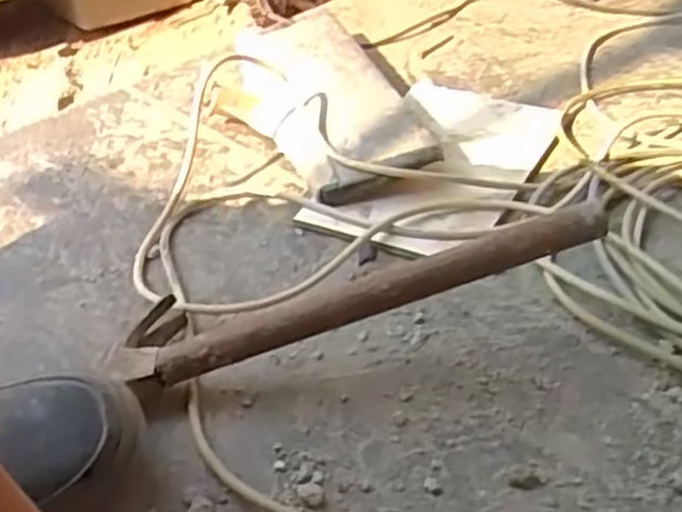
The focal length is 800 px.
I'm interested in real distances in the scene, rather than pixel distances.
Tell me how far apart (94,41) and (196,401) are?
2.644ft

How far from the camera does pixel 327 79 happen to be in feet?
2.781

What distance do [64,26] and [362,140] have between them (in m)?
0.673

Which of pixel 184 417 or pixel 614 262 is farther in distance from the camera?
pixel 614 262

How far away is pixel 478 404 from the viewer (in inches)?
21.04

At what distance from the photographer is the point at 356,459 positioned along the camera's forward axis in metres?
0.500

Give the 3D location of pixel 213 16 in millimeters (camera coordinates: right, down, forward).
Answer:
(-194, -363, 1207)

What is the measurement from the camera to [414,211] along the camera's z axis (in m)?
0.678

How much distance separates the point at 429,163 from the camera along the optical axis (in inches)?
27.04

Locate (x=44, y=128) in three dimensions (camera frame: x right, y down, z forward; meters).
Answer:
(-0.313, -0.135, 0.834)

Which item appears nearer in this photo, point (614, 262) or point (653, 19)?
point (614, 262)

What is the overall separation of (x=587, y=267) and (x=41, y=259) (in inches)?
17.69

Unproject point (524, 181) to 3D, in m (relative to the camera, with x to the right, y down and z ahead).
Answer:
(0.163, -0.066, 0.719)

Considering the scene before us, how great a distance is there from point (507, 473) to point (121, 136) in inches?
21.28

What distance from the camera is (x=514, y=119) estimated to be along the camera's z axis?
827mm

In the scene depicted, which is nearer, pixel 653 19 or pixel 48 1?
pixel 653 19

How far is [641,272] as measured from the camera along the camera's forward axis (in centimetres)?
61.9

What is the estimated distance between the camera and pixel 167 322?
594mm

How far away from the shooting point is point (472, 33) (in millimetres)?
1001

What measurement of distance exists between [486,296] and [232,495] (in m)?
0.256

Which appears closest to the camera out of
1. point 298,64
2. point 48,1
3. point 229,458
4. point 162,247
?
point 229,458

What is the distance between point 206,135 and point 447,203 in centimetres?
28.2

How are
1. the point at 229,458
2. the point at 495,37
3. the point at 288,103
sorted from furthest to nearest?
the point at 495,37 → the point at 288,103 → the point at 229,458
